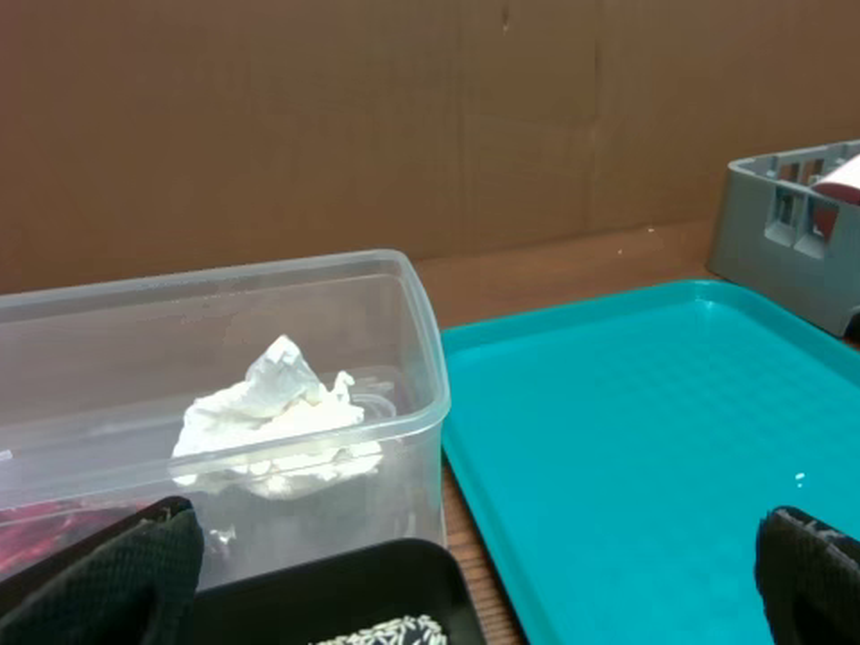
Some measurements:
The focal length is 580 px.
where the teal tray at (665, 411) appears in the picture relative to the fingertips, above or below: Above.
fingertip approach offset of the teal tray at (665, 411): 24.8 cm.
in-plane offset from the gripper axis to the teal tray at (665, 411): Right: 12.1 cm, then down: 14.7 cm.
